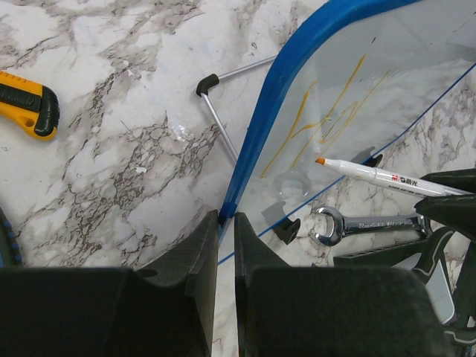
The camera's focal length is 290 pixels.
the marker offset from gripper (L/R): right: 0.09m
gripper nearer the yellow utility knife vs the wrench: the yellow utility knife
